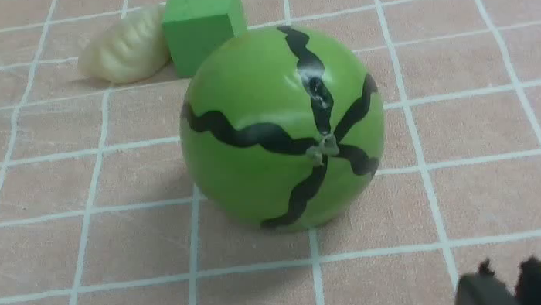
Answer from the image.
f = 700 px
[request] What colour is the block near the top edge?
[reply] Bright green
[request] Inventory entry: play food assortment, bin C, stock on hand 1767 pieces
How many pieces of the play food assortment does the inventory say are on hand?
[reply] 1767 pieces
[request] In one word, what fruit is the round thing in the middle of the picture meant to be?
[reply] Watermelon
[request] Give me the range from the camera to the spot at pixel (452, 66). In mm, please. Roughly is fine.
[reply] 344
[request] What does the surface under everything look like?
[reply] Pinkish-beige with white grid lines
